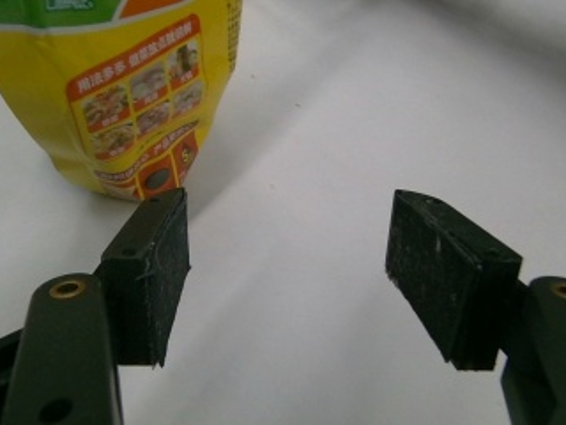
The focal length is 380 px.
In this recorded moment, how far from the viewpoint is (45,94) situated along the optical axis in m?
0.097

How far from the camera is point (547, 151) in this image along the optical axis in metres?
0.291

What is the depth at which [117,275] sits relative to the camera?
0.233 ft

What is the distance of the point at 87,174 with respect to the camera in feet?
0.476

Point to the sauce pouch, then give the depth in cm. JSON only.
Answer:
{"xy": [133, 98], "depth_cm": 12.0}

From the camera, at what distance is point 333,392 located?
0.172 m

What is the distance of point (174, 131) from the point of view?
15.7cm

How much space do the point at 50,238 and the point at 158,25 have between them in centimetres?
11.0

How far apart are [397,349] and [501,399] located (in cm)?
5.5

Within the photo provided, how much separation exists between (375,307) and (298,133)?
110 mm

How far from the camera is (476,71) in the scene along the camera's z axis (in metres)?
0.314

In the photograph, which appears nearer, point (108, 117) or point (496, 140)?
point (108, 117)

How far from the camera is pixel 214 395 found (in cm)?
15.7

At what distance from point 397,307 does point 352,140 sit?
0.342 ft

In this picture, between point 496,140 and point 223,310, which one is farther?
point 496,140

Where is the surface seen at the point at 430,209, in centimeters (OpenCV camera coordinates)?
(3.5, -0.1, 9.5)

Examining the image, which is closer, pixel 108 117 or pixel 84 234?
pixel 108 117

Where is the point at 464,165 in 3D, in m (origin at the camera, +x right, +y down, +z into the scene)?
(0.118, -0.031, 0.262)
